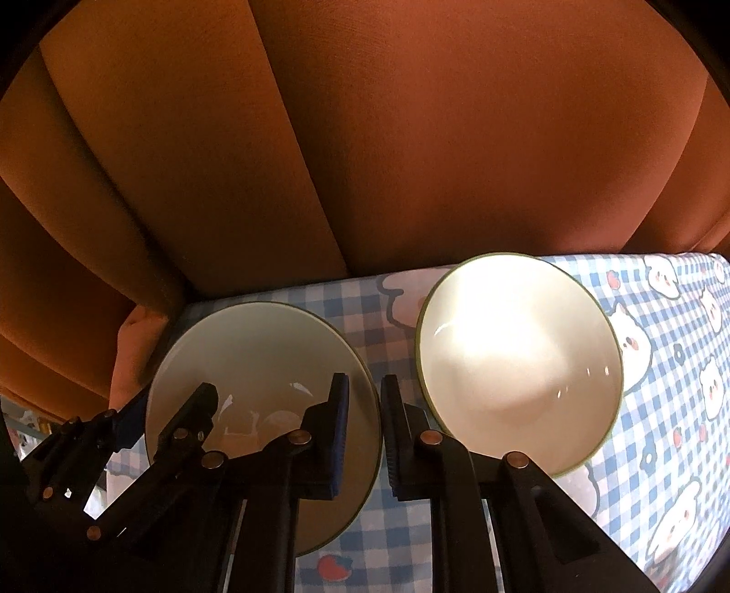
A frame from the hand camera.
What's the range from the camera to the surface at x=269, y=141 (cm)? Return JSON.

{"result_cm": 10.9}

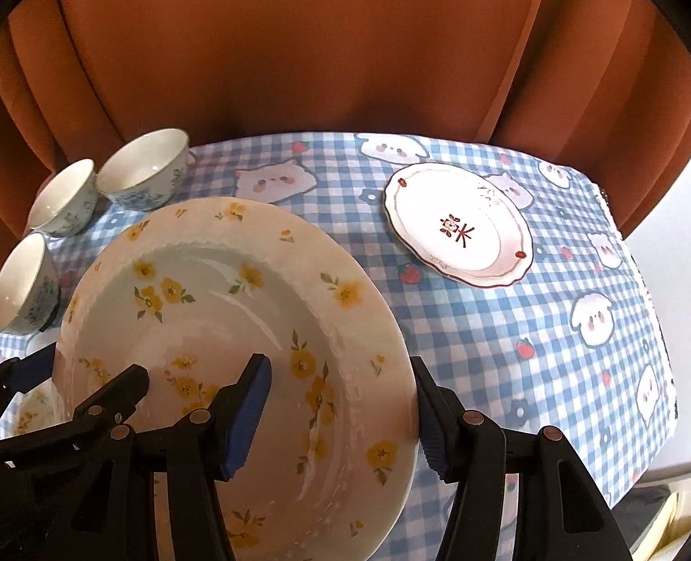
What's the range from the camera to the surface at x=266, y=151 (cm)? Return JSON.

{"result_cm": 35.8}

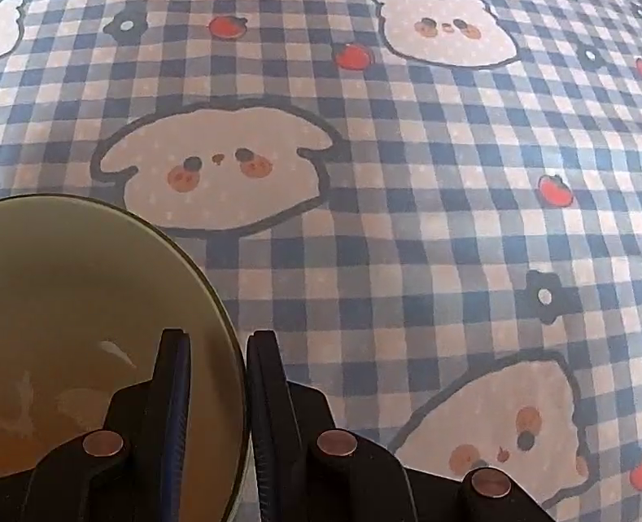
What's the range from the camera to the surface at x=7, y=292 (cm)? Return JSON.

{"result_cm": 13.6}

